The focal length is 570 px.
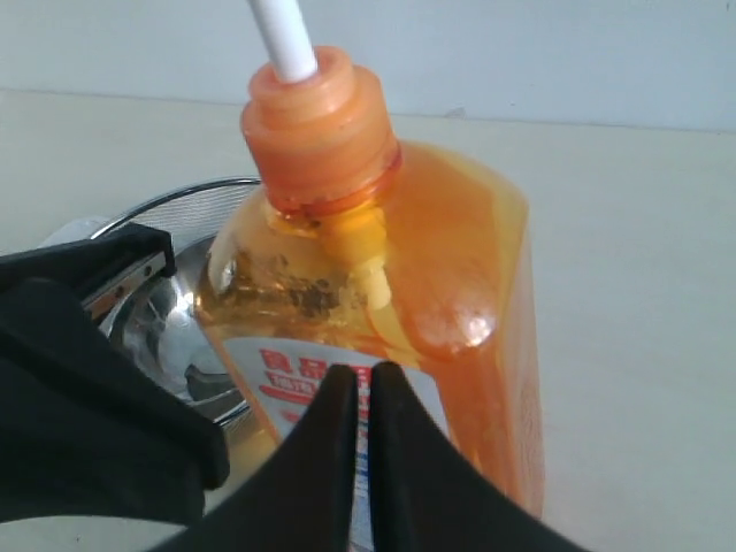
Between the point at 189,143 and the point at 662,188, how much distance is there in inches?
19.24

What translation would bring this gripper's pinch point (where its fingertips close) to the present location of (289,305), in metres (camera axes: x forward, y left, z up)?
(0.025, 0.019, 0.018)

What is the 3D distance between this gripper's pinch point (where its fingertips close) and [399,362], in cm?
1.8

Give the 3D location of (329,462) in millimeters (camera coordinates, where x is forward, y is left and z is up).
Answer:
(78, 5, -29)

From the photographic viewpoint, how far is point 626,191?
44.5 cm

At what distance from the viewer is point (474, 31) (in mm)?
495

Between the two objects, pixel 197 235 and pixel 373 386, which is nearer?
pixel 373 386

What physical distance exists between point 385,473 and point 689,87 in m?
0.479

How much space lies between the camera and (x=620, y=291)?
37.5 centimetres

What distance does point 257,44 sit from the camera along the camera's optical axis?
609 mm

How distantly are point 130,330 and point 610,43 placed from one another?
414 mm

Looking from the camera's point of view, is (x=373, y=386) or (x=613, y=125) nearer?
(x=373, y=386)

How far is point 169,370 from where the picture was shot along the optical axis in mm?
352

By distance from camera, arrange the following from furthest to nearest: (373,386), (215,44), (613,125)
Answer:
1. (215,44)
2. (613,125)
3. (373,386)

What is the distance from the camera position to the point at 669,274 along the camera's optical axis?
14.84 inches

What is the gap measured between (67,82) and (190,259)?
0.590 metres

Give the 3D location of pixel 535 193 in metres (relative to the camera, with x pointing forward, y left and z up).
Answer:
(0.466, -0.139, 0.048)

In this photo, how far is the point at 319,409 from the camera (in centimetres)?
9.4

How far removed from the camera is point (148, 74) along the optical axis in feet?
2.378

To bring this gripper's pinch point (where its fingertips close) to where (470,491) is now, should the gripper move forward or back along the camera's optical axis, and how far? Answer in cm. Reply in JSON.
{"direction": "back", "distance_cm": 4.8}

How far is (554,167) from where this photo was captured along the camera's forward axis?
1.594 feet

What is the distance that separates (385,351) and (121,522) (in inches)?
10.75

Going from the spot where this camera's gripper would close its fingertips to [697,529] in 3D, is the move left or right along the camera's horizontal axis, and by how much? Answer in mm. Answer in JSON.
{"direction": "right", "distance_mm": 154}

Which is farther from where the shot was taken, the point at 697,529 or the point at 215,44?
the point at 215,44

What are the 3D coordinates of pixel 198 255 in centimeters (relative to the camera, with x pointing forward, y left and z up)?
(38.2, 11.3, -0.2)

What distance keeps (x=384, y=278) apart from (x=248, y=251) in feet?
0.131

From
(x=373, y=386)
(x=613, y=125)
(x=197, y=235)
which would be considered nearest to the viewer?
(x=373, y=386)
